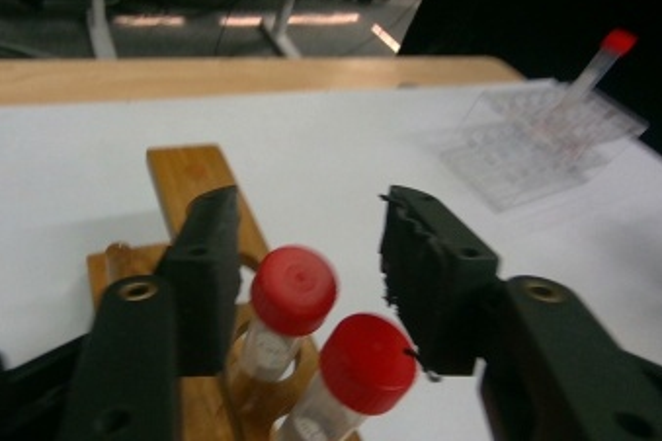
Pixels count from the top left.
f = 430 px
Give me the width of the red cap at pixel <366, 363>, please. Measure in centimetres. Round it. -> Approximately 2 cm
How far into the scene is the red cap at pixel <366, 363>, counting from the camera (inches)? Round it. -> Approximately 4 in
